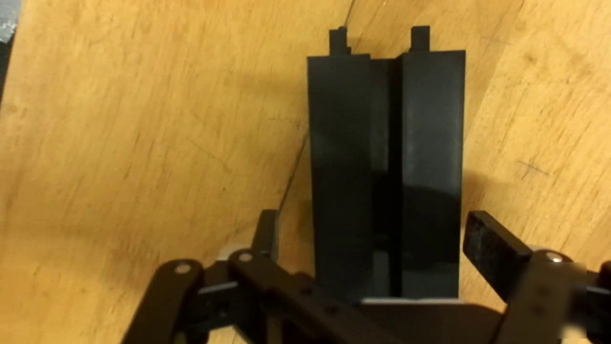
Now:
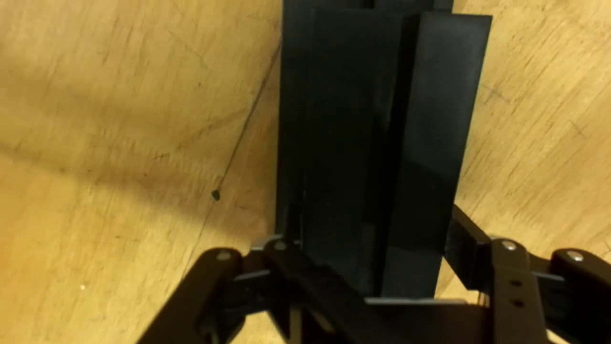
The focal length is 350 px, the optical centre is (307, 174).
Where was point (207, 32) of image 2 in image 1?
[230, 138]
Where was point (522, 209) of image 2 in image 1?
hidden
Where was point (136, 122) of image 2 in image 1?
[160, 234]
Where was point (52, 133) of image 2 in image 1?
[72, 253]
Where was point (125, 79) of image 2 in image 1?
[148, 192]
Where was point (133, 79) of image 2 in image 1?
[156, 191]
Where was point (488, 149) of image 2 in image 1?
[533, 225]
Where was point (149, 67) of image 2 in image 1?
[172, 178]
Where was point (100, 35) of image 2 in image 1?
[122, 151]
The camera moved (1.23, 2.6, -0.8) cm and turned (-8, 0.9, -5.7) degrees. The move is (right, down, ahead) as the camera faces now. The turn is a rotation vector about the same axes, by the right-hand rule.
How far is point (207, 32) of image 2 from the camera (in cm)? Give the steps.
Same point in image 1: (230, 138)
Lens distortion: small
With the camera's turn undone = (230, 138) rotated by (8, -0.9, 5.7) degrees = (229, 79)
Parallax in y = 79 − 32 = 47 px
Pixels from centre = 79 − 174 = -95 px
Depth = (focal length × move down − pixels from centre × move ahead) / parallax = (350 × 2.6 − (-95) × (-0.8)) / 47 = (910 − 76) / 47 = 834 / 47 = 17.7 cm
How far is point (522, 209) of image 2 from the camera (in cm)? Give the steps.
Same point in image 1: hidden, so can't triangulate
Depth ≈ 20.6 cm
